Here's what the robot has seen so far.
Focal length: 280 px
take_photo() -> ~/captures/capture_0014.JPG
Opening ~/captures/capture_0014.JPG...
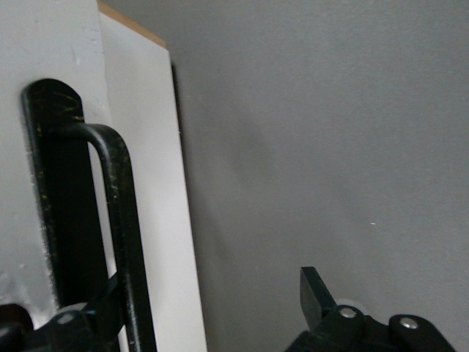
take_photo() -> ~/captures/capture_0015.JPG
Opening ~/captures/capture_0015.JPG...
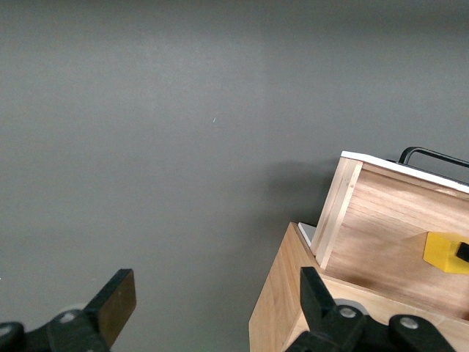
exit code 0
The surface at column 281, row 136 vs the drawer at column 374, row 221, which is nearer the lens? The drawer at column 374, row 221.
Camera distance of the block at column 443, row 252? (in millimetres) 426 mm.
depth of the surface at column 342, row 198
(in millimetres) 399 mm.
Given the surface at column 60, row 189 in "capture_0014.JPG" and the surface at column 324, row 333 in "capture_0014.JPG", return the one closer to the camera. The surface at column 324, row 333 in "capture_0014.JPG".
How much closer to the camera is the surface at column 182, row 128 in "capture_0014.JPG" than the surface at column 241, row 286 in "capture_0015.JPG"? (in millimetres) 334 mm.
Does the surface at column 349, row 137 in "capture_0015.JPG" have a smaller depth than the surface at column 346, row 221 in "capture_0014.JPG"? No.
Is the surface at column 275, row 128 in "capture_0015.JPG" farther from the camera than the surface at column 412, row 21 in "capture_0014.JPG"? Yes.
